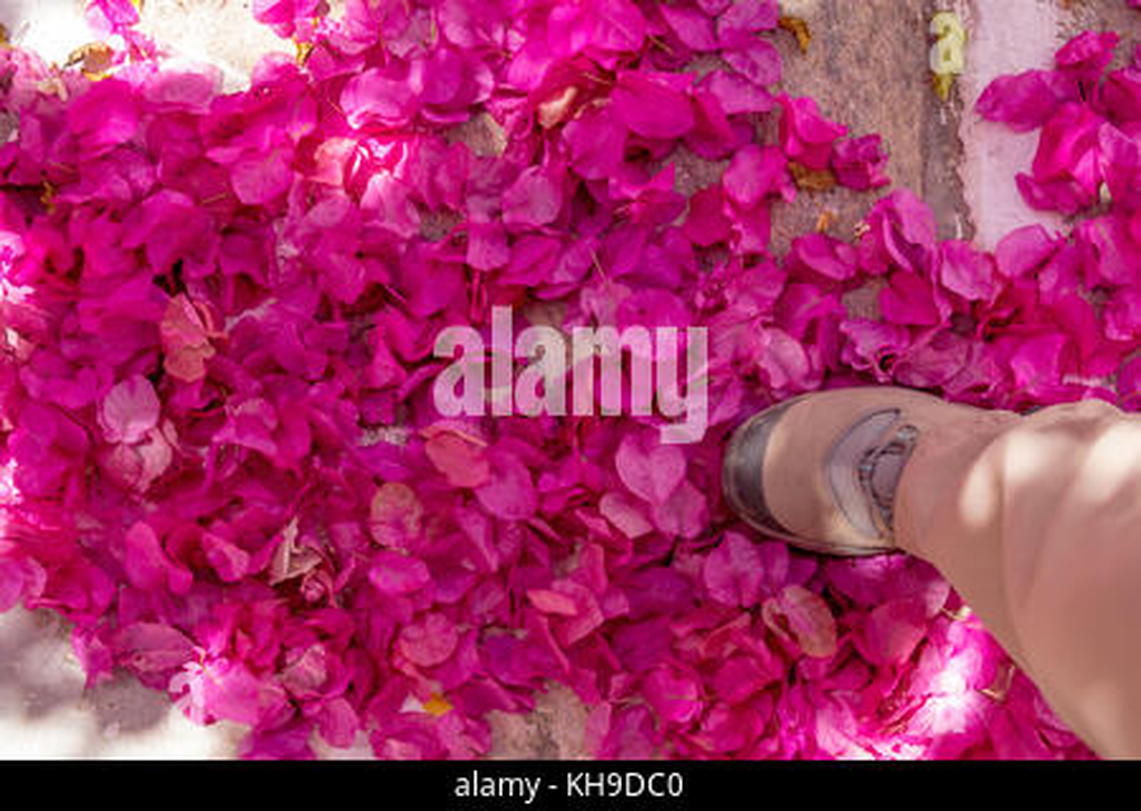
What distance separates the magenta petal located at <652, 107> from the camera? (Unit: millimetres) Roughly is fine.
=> Depth: 832 mm.
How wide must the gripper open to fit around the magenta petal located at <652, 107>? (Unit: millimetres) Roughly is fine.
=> It measures about 31 mm.
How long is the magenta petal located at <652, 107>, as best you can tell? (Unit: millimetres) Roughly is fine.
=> Roughly 47 mm at its longest.
